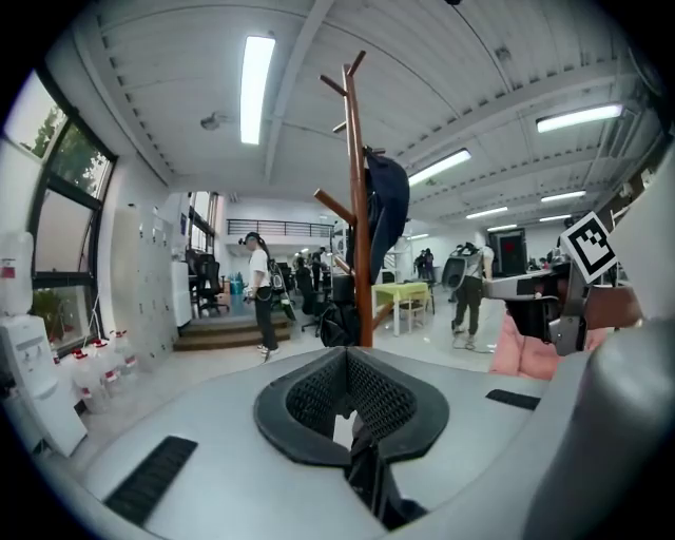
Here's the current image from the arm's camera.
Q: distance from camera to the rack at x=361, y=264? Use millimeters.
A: 286 millimeters
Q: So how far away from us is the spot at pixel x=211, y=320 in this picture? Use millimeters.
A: 2279 millimeters
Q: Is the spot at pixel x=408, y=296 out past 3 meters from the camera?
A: Nope
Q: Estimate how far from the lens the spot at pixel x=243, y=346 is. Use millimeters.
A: 1953 millimeters
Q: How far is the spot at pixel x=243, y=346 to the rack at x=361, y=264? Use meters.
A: 2.464 meters
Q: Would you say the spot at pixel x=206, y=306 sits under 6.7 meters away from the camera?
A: Yep
